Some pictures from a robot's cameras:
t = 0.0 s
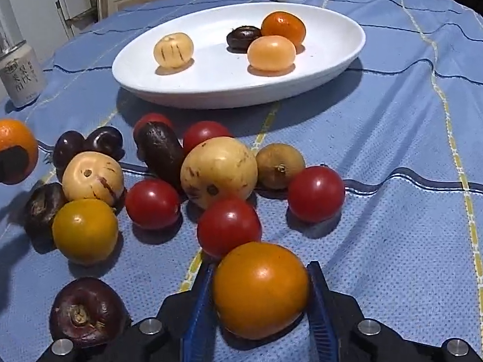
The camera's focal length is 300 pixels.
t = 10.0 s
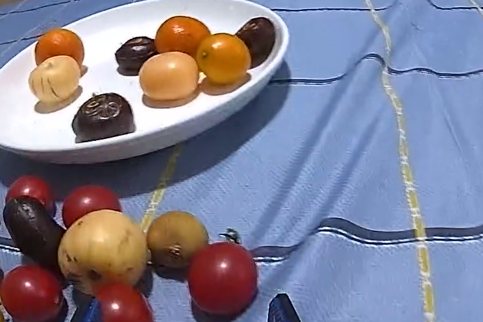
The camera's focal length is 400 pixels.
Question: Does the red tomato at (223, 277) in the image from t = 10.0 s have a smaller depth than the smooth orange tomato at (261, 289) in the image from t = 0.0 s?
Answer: No.

